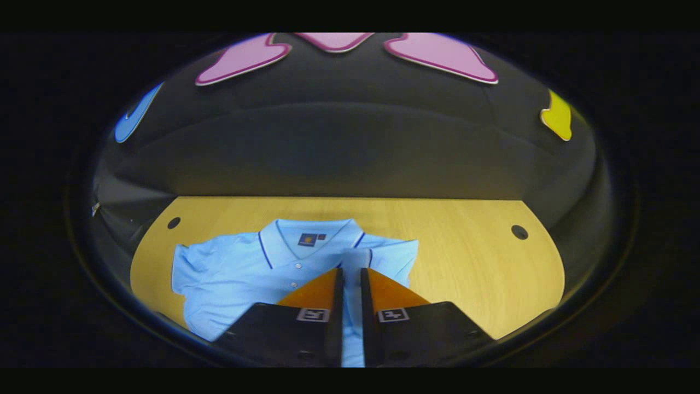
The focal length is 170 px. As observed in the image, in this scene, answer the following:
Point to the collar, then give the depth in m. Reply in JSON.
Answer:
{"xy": [307, 235], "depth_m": 0.293}

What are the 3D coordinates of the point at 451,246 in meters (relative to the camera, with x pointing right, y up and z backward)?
(0.202, -0.082, -0.274)

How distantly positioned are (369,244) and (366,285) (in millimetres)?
168

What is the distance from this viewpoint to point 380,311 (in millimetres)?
69

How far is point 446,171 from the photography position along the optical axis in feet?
0.89

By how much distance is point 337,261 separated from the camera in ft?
0.82

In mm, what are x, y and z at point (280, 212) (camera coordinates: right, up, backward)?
(-154, -6, -345)

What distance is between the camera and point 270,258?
0.25 m

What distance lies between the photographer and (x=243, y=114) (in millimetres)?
156

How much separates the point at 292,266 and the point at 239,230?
0.17m

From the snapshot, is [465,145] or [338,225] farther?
[338,225]

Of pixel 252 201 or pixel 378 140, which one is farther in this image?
pixel 252 201

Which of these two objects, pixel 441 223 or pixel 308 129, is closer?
pixel 308 129

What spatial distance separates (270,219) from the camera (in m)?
0.33

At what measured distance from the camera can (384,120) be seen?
0.619 ft

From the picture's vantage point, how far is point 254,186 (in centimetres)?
33.1

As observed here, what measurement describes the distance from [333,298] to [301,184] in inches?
11.25

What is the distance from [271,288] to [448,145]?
15.11 inches
